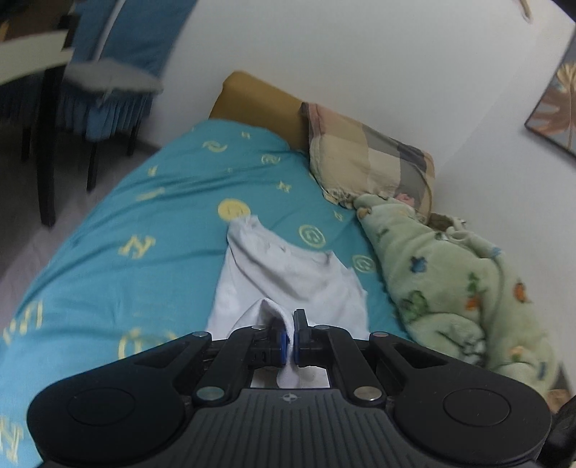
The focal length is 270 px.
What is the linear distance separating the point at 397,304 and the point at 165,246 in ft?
1.654

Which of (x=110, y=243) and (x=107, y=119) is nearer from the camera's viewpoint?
(x=110, y=243)

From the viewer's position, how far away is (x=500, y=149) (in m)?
0.864

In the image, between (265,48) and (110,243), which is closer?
(110,243)

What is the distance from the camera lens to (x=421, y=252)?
59.6cm

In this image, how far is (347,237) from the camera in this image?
75.6 cm

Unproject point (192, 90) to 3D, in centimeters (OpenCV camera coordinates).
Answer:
(-43.7, -71.6, 97.9)

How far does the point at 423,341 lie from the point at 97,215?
695 mm

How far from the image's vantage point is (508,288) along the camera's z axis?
450 mm

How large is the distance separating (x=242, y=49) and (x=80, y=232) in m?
0.992

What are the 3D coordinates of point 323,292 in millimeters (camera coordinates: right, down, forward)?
(57, 73, 461)

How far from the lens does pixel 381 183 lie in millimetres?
958

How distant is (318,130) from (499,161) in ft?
2.714

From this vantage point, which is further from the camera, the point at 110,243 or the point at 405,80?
the point at 405,80

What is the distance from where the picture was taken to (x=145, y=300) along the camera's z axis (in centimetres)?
30.1

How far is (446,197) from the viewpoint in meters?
1.142

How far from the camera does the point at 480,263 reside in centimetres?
51.0

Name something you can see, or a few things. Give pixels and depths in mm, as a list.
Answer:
- pale green printed blanket (450, 288): 511 mm
- mustard headboard (258, 97): 908 mm
- checked pillow (371, 161): 932 mm
- teal bed sheet (144, 201): 413 mm
- white garment (288, 274): 420 mm
